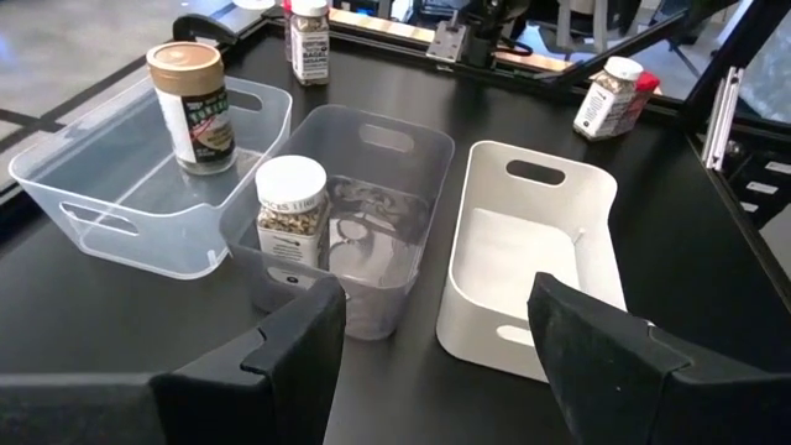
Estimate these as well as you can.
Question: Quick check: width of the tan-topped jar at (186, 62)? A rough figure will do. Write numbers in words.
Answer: six centimetres

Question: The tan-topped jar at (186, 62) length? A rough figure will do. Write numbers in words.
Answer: thirteen centimetres

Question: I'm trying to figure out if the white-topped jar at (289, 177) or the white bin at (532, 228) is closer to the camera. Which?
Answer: the white-topped jar

